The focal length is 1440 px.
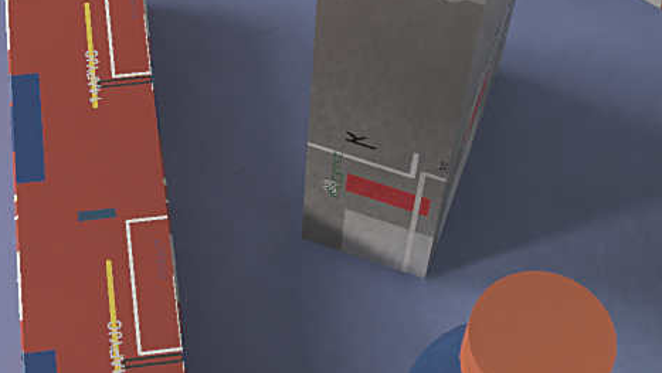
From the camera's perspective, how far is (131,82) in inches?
17.42

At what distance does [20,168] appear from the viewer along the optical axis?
425mm

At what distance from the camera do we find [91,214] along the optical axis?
1.370 ft

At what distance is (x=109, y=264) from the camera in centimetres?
41.0

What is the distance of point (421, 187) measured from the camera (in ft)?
1.354

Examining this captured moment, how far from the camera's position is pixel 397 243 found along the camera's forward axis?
44.3 cm

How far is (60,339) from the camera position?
397 millimetres

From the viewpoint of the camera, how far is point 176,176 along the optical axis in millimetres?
472
